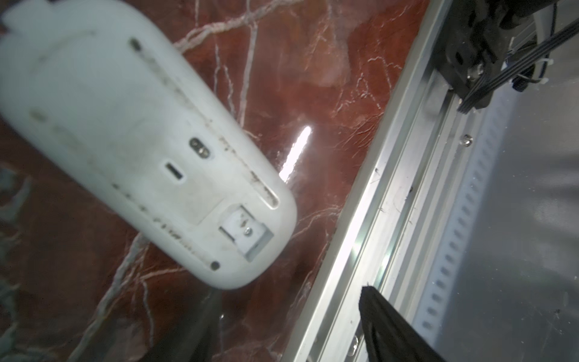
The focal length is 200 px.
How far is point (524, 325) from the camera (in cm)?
22.8
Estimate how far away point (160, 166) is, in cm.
7.0
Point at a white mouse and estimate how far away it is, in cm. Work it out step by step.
Location: (140, 141)
Edges: (92, 193), (194, 71)
Span in the image = √((194 − 92)² + (193 − 71)²) = 159 px
Physical span ≈ 5.1 cm
Depth = focal length × physical span ÷ span in the image = 200 × 5.1 ÷ 159 = 6.4 cm
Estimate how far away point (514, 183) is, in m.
0.208
